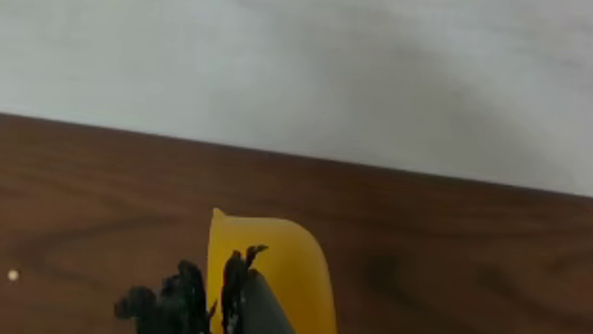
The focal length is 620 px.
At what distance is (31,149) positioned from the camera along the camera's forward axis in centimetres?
43.1

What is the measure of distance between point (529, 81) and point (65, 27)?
283 mm

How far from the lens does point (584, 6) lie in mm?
340

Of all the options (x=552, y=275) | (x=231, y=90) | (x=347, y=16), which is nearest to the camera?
(x=347, y=16)

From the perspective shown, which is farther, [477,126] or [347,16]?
[477,126]

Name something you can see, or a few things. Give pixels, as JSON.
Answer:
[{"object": "bright yellow scoop", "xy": [279, 283]}]

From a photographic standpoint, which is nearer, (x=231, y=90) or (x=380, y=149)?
(x=231, y=90)

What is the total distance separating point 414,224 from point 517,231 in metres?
0.069

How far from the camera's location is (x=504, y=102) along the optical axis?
401 mm

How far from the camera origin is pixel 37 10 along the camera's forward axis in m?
0.357

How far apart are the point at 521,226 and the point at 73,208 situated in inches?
12.03

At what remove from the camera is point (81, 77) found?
0.405 meters

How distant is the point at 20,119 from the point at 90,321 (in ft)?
0.559

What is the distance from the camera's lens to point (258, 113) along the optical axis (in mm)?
425

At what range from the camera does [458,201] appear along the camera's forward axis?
1.502 ft

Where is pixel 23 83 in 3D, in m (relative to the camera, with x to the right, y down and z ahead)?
(-0.194, -0.059, 0.415)

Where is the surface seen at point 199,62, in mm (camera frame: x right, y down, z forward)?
(-62, -67, 387)

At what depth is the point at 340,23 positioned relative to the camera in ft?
1.168
